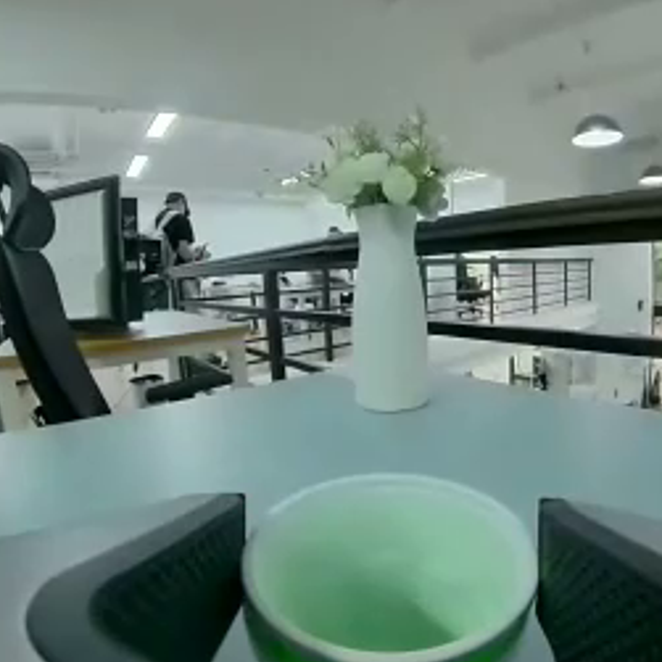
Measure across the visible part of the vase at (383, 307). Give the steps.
Physical span ≈ 8.1 cm
Edges: (354, 307), (423, 307)
Span in pixels = 423 - 354 = 69 px
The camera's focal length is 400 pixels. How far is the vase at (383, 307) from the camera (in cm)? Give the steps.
Distance = focal length · physical span / span in pixels = 400 · 8.1 / 69 = 47.0 cm
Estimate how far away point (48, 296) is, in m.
0.694
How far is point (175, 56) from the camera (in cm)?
258.7
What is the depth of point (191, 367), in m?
2.371
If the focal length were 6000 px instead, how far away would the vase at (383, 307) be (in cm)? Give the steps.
Distance = focal length · physical span / span in pixels = 6000 · 8.1 / 69 = 704.3 cm
